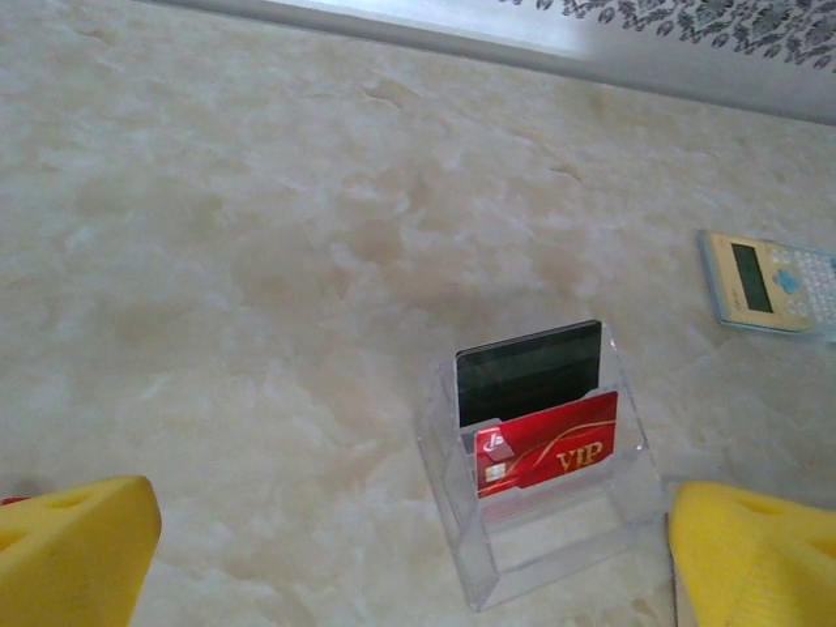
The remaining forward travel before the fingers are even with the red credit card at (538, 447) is 5.4 inches.
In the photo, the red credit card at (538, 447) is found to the right of the gripper.
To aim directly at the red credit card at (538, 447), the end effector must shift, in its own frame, down.
